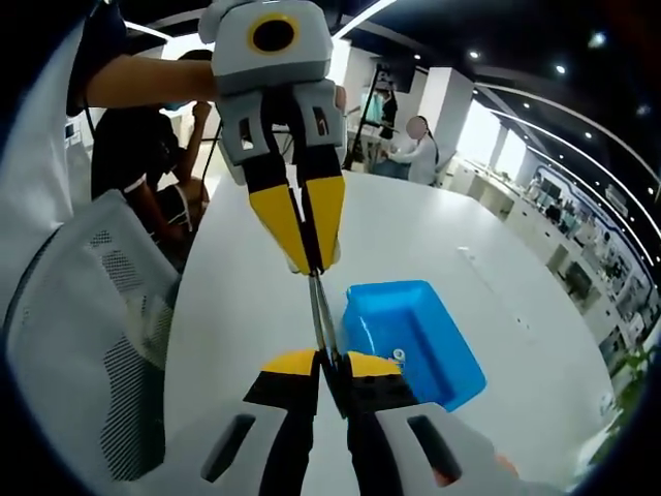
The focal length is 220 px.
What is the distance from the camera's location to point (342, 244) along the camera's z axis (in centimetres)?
39.3

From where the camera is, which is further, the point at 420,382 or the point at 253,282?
the point at 253,282

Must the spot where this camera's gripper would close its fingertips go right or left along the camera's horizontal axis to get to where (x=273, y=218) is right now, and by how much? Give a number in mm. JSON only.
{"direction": "left", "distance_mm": 33}

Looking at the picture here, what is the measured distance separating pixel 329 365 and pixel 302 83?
0.578ft

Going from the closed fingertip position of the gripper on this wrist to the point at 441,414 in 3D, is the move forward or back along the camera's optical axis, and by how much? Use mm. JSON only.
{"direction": "back", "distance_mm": 77}

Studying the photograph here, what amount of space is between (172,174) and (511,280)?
1219mm

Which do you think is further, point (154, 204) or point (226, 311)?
point (154, 204)

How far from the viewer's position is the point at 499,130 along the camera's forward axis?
3514 mm

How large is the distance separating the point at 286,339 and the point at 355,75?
4.264 meters

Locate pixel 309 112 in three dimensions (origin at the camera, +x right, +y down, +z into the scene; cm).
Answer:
(-1.4, -8.7, 11.4)

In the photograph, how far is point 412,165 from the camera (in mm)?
2085

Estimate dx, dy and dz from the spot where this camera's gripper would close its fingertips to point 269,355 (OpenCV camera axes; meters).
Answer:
(-0.072, 0.048, 0.082)

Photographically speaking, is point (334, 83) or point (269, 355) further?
point (269, 355)

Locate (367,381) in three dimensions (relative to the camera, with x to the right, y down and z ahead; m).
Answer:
(0.014, 0.052, 0.077)

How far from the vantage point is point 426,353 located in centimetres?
24.2

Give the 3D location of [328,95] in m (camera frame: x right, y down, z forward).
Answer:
(-0.003, -0.104, 0.117)

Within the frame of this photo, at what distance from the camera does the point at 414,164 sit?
2.073 m

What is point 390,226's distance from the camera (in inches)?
19.06

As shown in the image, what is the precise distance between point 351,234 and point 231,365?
1.039ft

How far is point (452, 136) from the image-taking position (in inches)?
131.92

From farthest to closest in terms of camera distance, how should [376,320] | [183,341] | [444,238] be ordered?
[444,238], [376,320], [183,341]

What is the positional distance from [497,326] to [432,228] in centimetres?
30.8

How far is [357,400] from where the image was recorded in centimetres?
6.4

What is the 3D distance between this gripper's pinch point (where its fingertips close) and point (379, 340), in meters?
0.141

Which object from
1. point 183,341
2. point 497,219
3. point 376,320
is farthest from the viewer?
point 497,219

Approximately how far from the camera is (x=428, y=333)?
0.259 m

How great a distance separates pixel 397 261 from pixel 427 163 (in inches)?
83.33
